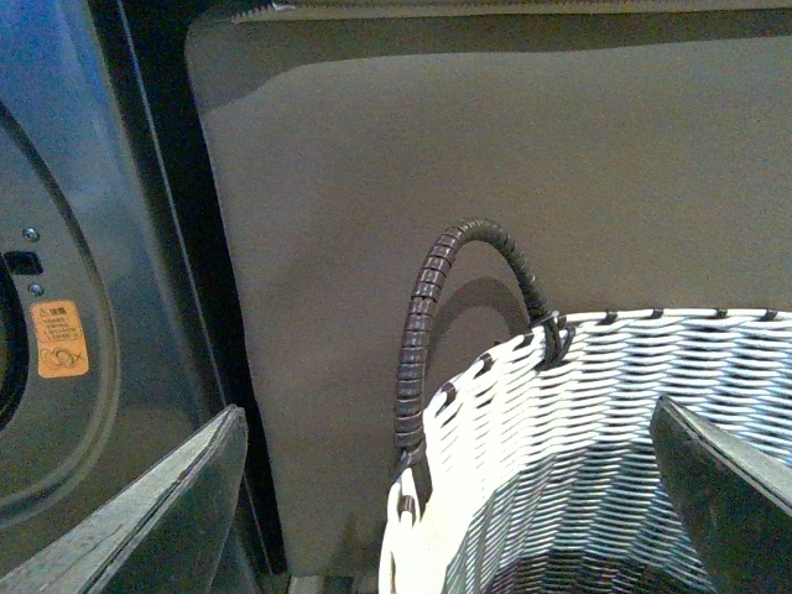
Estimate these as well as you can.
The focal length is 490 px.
[request] How far ahead along the tool axis is the washing machine at (73, 185) from the TCP? (Unit: cm)
[reply] about 18.6 cm
[request] How far must the end effector move forward until its tips are level with the woven basket at (619, 371)? (Unit: cm)
[reply] about 18.7 cm
[request] By how much, and which way, is the woven basket at (619, 371) off to the side of the gripper? (Unit: cm)
[reply] 14.1 cm to the right
